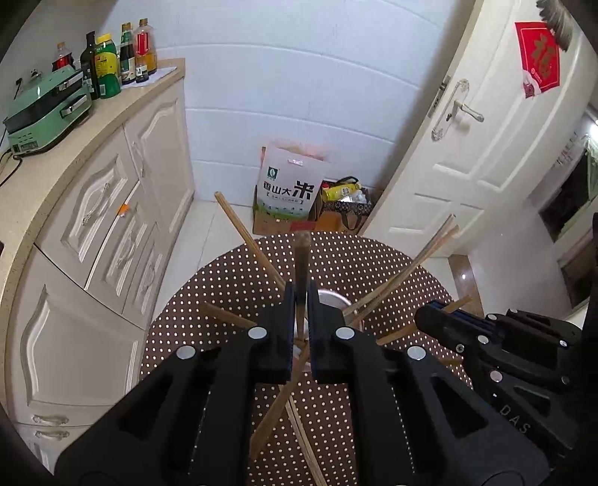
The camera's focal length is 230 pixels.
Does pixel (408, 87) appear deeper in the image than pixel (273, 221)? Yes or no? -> No
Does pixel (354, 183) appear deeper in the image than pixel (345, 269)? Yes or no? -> Yes
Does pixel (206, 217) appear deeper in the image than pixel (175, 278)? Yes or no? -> Yes
